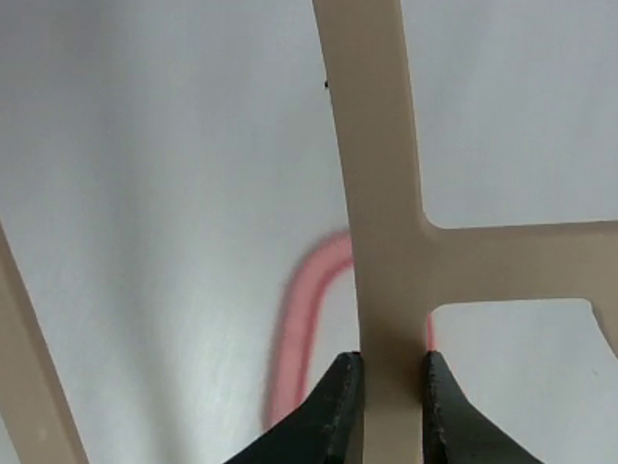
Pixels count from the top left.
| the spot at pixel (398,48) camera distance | 122 millimetres |
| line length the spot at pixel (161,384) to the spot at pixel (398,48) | 193 millimetres |
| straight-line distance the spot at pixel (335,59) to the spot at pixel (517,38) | 249 millimetres |
